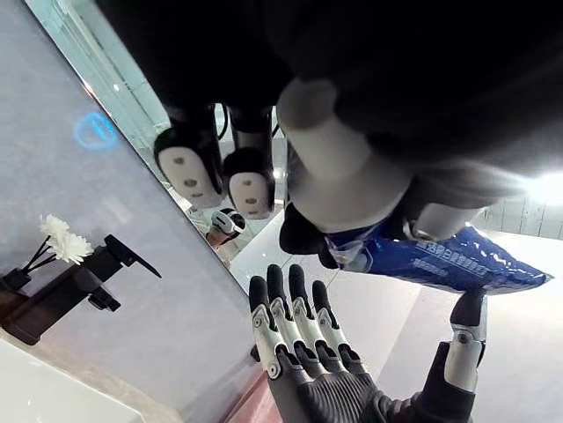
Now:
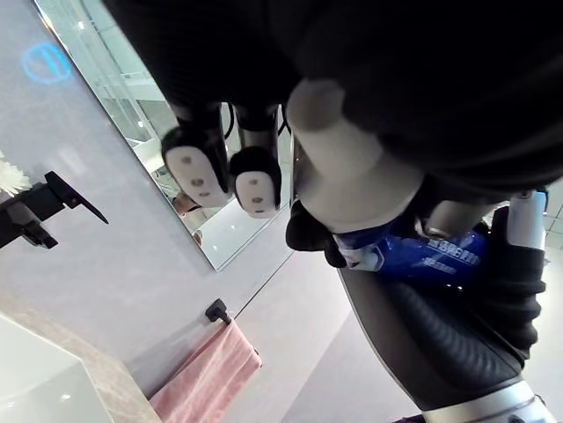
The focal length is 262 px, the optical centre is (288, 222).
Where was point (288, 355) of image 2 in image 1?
hidden
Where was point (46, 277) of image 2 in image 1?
[105, 331]
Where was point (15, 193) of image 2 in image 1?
[81, 261]
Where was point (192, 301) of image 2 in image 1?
[236, 344]
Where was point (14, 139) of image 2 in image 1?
[77, 208]
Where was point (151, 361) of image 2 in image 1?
[201, 410]
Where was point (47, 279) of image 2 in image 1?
[105, 334]
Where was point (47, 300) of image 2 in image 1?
[105, 353]
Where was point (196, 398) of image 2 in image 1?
out of view
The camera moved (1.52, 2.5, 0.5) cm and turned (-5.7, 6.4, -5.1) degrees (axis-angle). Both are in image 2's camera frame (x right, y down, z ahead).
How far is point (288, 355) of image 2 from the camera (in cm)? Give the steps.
Match in image 1: hidden, so can't triangulate
Estimated depth ≈ 114.5 cm
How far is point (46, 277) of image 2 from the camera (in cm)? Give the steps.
Match in image 1: (105, 331)
Lens distortion: small
Corrected for the turn = (105, 331) rotated by (5.7, -6.4, 5.1) degrees = (56, 291)
Parallax in y = 291 - 277 = 14 px
Pixels from centre = 291 - 222 = 69 px
Depth = (focal length × move down - pixels from centre × move ahead) / parallax = (262 × 2.5 - 69 × 0.5) / 14 = (655 - 34.5) / 14 = 620.5 / 14 = 44.3 cm
